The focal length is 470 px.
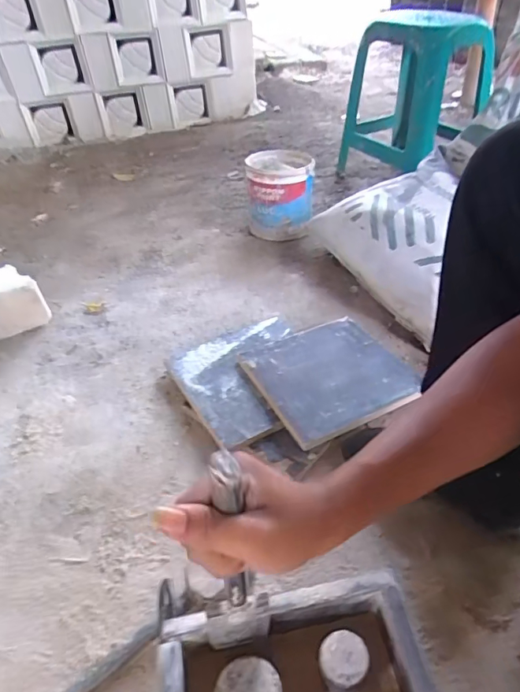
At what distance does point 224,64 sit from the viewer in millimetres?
2074

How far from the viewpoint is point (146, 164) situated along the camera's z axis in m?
1.576

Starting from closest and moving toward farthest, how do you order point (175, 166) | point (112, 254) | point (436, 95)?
1. point (112, 254)
2. point (436, 95)
3. point (175, 166)

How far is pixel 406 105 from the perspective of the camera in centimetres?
155.3

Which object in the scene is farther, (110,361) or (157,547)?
(110,361)

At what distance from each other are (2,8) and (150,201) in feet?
2.523

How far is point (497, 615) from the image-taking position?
570 millimetres

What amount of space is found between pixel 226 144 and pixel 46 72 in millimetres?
673

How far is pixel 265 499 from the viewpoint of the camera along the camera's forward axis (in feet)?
1.016

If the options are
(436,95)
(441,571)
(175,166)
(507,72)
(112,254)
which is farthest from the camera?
(175,166)

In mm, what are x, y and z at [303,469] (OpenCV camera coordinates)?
(66, 183, 712)

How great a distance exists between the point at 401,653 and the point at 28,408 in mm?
671

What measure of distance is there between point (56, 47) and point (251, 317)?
1.351 metres

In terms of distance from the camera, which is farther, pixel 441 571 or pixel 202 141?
pixel 202 141

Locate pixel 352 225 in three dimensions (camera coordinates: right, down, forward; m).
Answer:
(0.198, -0.258, 0.993)

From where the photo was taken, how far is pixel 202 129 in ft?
6.274

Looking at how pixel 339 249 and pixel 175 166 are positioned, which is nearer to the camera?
pixel 339 249

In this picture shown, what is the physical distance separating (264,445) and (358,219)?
52.9 cm

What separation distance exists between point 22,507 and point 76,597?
161 millimetres

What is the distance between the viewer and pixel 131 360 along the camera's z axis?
0.911m

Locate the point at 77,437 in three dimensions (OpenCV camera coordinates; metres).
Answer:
(-0.289, 0.144, 0.779)

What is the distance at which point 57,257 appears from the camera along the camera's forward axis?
46.53 inches

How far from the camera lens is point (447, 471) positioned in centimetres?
36.7
